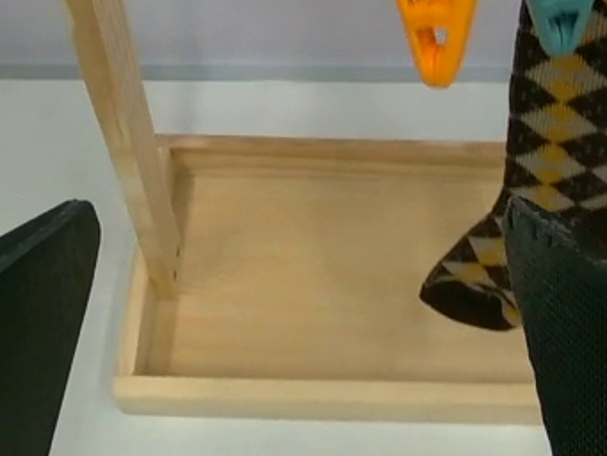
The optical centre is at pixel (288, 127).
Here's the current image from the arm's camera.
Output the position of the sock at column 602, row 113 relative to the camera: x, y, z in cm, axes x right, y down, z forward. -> [13.7, -0.6, 30.2]
